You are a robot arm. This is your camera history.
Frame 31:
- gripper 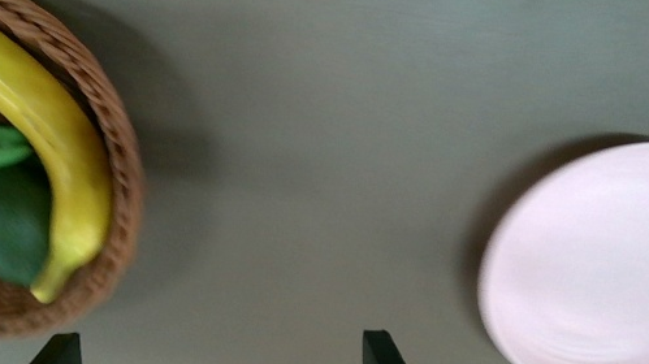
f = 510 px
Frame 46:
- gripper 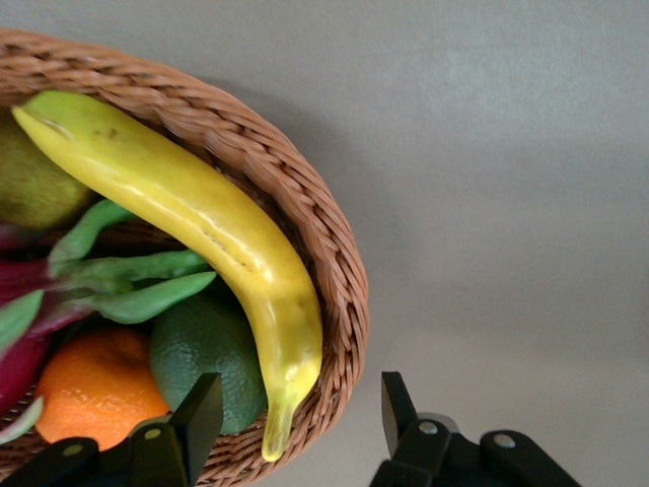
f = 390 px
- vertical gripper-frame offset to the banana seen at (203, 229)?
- 2.5 inches up
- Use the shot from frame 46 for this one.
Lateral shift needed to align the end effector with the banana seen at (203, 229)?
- 1.8 inches left
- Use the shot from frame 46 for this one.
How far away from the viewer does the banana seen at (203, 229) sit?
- ~7.2 inches
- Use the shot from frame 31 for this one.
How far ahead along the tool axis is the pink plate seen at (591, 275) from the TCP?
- ~7.5 inches
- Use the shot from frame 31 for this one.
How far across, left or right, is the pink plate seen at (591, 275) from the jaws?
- 10.0 inches right
